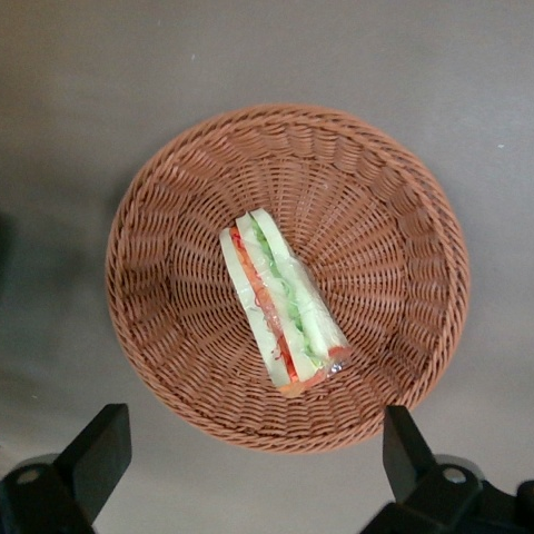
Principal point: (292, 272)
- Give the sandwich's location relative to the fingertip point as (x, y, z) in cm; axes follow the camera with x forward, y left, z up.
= [12.6, -1.9, 0.4]
